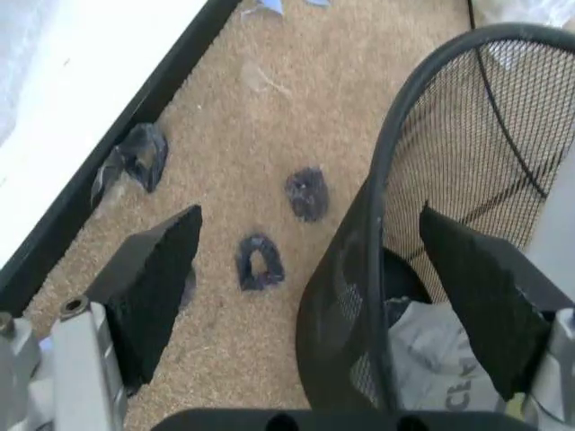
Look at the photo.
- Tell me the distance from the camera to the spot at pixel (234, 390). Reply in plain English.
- It's about 33.2cm away.
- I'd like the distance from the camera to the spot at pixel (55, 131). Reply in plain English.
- Estimated at 26.7cm.
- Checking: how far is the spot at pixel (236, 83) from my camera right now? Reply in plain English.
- Looks like 43.7cm.
